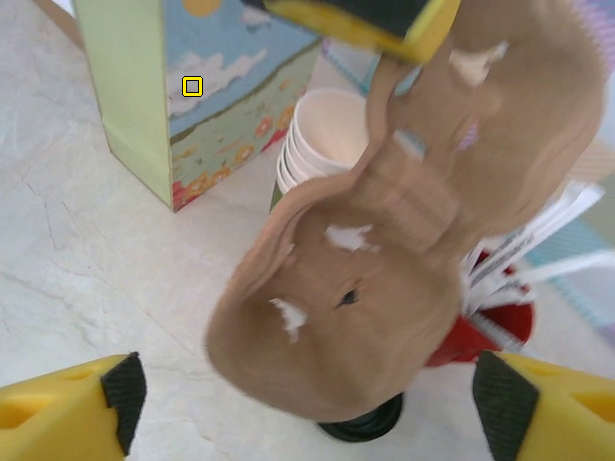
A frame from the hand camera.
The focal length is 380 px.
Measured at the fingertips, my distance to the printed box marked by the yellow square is 265 millimetres.
